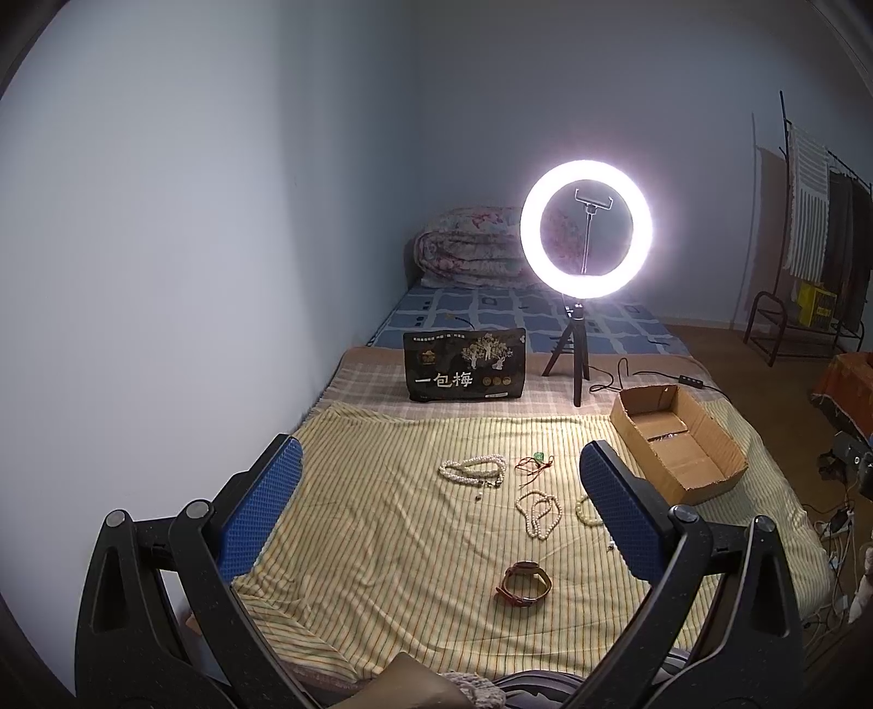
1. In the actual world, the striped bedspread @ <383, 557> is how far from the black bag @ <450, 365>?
38.2 centimetres
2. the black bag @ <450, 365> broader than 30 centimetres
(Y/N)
N
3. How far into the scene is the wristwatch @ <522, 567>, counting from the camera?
32.8 centimetres
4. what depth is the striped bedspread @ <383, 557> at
36.6 centimetres
